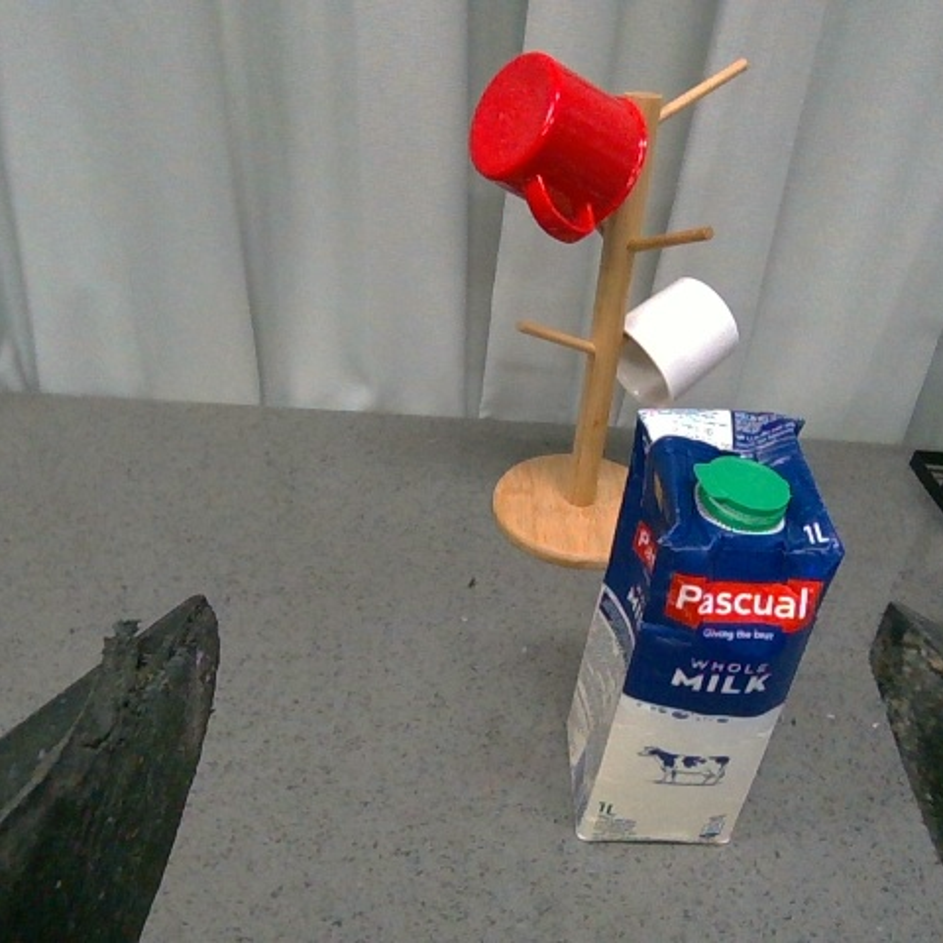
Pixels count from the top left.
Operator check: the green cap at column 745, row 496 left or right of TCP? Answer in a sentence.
With the gripper as reference, the green cap at column 745, row 496 sits to the right.
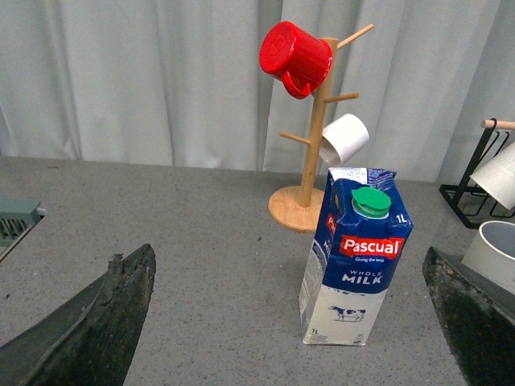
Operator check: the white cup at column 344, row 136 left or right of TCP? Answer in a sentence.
With the gripper as reference, the white cup at column 344, row 136 sits to the right.
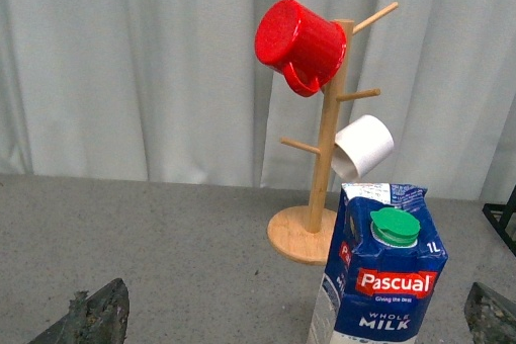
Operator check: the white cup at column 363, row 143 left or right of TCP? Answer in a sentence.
With the gripper as reference, the white cup at column 363, row 143 sits to the right.
